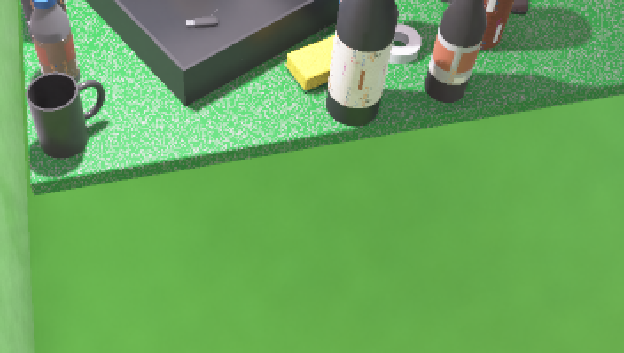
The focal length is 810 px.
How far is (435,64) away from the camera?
113.7 cm

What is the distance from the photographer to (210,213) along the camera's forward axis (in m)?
2.14

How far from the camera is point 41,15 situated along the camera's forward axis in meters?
1.03

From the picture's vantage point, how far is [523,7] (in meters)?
1.30

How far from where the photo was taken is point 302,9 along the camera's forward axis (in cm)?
117.1

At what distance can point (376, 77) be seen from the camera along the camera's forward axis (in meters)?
1.06

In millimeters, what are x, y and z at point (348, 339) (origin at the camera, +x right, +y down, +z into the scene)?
(83, 379, 1976)

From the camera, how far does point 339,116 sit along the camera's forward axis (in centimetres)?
113.2

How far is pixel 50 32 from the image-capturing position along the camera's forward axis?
1044 mm

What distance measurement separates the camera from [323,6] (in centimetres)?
120.4
